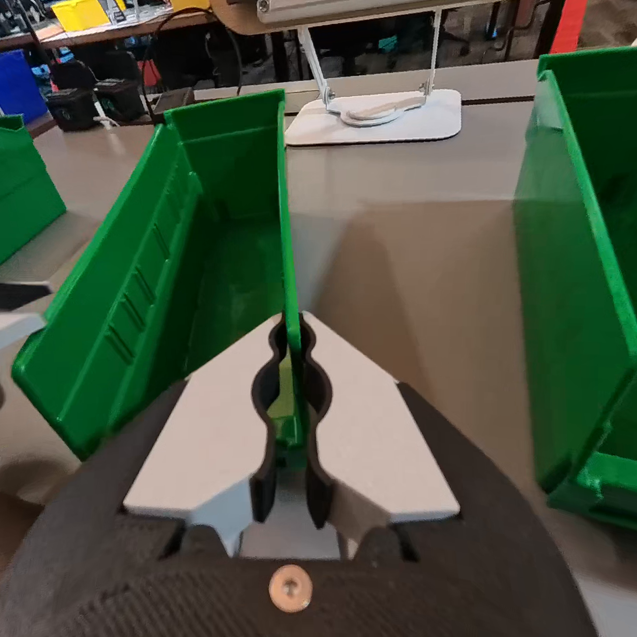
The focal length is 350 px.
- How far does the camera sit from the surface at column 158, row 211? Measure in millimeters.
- 241 mm
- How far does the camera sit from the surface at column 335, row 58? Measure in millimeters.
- 2585 mm
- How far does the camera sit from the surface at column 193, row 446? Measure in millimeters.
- 72 mm
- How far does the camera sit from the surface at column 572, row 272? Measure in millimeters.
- 155 mm
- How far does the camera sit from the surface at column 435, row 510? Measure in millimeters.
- 63 mm
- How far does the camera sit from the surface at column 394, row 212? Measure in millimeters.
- 349 mm
